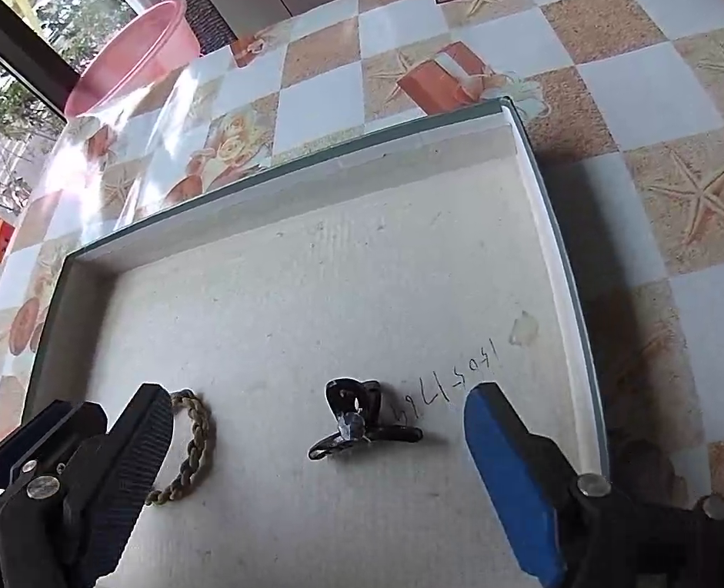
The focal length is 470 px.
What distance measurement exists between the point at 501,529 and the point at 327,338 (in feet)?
0.357

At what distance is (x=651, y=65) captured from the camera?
19.7 centimetres

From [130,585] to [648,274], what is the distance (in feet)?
0.906

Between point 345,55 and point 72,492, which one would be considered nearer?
point 72,492

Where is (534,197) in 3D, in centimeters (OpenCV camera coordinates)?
(7.2, -3.9, 18.5)

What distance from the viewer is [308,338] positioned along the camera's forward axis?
0.692 ft

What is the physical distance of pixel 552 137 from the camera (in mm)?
208

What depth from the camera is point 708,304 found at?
5.78 inches

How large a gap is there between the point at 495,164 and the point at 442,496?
147 millimetres

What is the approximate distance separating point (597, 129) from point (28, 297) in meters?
0.432

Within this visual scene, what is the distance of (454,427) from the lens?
0.168 m

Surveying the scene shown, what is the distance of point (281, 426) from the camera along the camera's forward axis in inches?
7.70

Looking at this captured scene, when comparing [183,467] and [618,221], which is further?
[183,467]

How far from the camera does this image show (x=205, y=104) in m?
0.358

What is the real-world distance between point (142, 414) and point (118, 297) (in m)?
0.225

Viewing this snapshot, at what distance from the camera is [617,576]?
0.057m

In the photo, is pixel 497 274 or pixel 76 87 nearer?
pixel 497 274

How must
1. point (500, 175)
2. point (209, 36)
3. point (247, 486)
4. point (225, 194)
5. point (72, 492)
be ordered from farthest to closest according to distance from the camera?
point (209, 36), point (225, 194), point (500, 175), point (247, 486), point (72, 492)

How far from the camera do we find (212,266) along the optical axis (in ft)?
0.848

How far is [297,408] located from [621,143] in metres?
0.191

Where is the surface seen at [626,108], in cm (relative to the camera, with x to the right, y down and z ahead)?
(13.4, -8.9, 19.6)

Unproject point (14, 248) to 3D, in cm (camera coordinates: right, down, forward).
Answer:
(-34.9, -4.2, 38.3)

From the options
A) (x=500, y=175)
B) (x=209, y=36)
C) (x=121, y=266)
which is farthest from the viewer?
(x=209, y=36)
